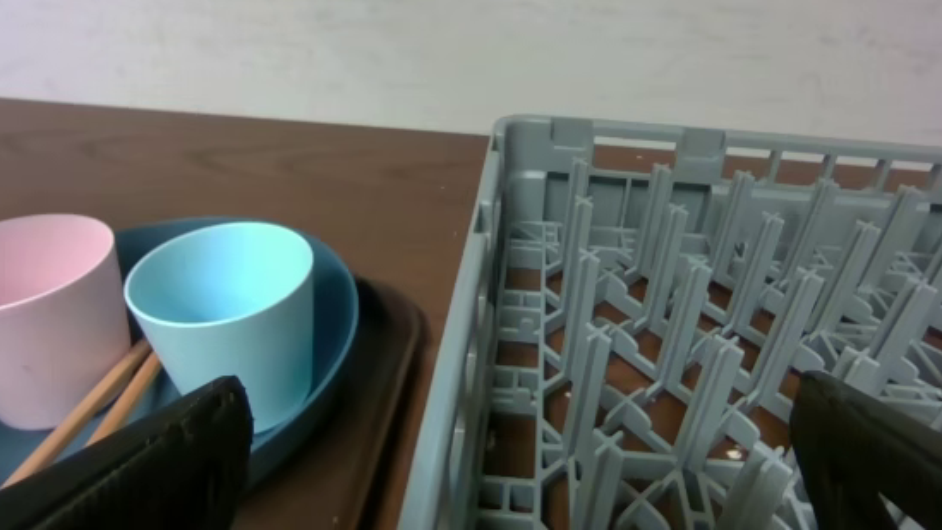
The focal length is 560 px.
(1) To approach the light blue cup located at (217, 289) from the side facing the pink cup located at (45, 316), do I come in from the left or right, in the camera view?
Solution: left
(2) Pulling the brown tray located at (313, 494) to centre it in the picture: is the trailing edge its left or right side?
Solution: left
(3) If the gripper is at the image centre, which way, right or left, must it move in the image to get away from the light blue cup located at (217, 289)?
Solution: right
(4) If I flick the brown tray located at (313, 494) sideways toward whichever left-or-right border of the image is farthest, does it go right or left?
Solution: right
